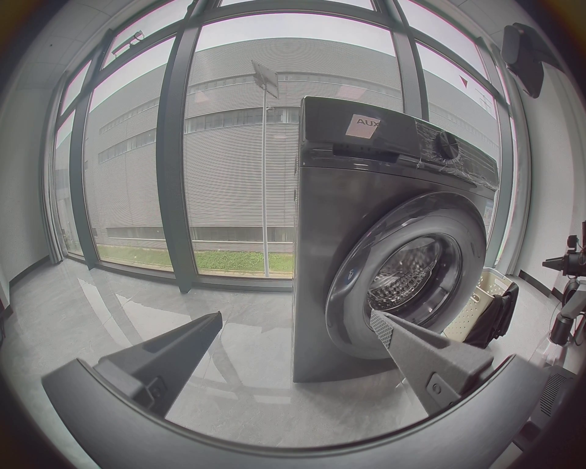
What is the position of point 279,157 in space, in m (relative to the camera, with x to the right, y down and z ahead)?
(-0.075, -0.427, 0.827)

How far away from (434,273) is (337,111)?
510 mm

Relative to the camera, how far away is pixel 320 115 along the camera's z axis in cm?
20.9

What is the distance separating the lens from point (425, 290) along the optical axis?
397 millimetres

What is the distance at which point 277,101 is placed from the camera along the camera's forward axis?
0.723m

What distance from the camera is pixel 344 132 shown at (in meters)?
0.213

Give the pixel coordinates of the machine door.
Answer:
(406, 277)

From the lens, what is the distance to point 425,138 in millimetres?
212

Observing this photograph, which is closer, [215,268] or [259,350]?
[259,350]

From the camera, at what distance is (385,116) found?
0.208 m

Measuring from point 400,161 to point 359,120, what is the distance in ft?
0.322

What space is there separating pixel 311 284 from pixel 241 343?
590 millimetres

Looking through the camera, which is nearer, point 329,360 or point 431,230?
point 431,230

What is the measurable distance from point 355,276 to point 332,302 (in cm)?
6.6

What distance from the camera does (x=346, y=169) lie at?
236 mm

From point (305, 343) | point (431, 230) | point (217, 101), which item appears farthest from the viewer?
point (217, 101)

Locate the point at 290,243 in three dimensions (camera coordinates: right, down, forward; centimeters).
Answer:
(-1.6, 6.0, 98.6)

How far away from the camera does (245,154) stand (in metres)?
0.820
